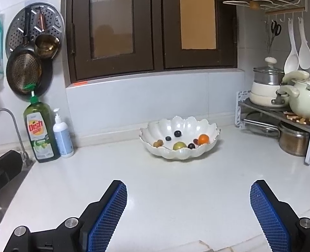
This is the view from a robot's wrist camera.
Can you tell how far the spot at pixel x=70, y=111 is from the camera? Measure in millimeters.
769 mm
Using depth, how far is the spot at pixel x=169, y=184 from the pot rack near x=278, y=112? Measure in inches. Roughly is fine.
18 in
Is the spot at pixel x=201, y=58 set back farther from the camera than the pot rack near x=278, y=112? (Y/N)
Y
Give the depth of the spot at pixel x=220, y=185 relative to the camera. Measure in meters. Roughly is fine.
0.49 m
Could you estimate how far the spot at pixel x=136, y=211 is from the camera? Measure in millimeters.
440 mm
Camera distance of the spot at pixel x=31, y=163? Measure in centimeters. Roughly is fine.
70 cm
